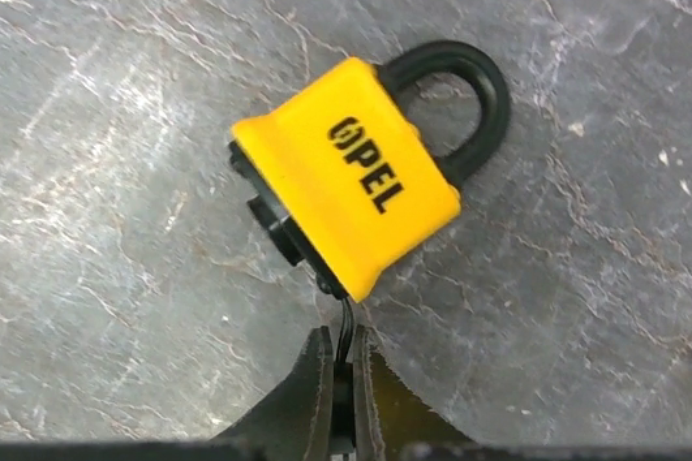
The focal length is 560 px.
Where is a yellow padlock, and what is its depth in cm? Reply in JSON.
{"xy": [356, 199], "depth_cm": 12.6}
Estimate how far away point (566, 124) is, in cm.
15.1
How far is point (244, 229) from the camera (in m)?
0.152
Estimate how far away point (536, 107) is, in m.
0.150
